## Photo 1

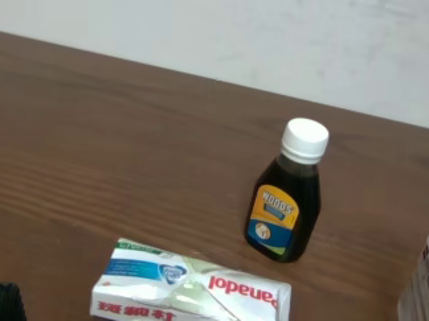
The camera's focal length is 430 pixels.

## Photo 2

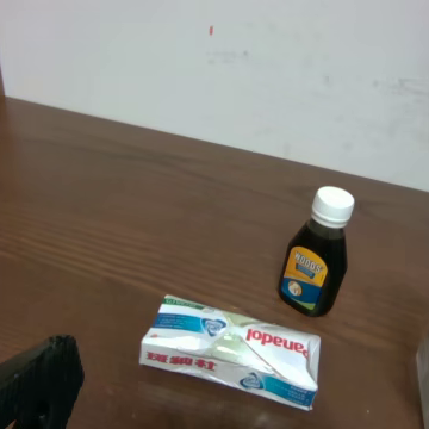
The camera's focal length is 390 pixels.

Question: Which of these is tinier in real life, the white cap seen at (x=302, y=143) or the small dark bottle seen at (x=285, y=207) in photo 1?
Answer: white cap

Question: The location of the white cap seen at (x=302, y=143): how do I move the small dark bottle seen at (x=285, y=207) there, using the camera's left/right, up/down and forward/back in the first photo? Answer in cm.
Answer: right by 0.8, up by 4.7, back by 2.4

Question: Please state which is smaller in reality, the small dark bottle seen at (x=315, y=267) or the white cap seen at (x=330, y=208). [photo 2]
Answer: white cap

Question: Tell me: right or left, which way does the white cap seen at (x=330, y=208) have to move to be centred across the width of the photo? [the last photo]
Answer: left

